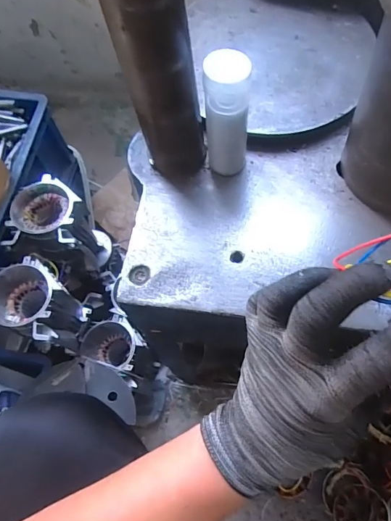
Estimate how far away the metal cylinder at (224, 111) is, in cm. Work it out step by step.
Endpoints: (226, 48), (226, 176)
Physical span ≈ 13.0 cm
Span in pixels = 176 - 48 = 128 px
Focal length ≈ 410 px
Distance = focal length × physical span / span in pixels = 410 × 13.0 / 128 = 41.6 cm
